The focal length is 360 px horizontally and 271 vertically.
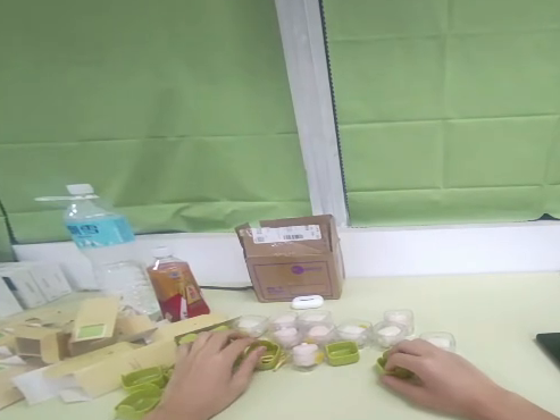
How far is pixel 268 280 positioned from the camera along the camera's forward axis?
73.1 cm

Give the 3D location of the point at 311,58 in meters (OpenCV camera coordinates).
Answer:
(0.074, -0.382, 0.825)

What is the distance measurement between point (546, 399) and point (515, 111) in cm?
74.5

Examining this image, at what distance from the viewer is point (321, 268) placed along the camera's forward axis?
70.3 centimetres

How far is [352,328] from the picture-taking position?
1.669ft

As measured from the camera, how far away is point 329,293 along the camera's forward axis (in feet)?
2.348

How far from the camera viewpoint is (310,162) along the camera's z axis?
87.8 centimetres

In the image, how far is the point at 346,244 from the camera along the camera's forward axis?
2.919ft

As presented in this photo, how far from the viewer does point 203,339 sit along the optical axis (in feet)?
1.513

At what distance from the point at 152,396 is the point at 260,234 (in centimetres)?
38.5

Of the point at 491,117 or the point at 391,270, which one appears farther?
the point at 391,270

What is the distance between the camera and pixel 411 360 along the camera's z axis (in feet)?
1.129

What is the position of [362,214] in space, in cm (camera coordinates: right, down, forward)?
(20.1, 1.1, 90.9)

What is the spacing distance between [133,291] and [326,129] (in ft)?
1.915

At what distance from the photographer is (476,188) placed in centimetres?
82.1

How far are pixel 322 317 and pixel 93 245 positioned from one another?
1.425 ft

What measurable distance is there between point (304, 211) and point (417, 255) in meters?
0.333

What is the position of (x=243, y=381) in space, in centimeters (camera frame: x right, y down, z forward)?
(-4.9, 26.9, 41.8)

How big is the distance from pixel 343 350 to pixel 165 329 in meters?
0.293
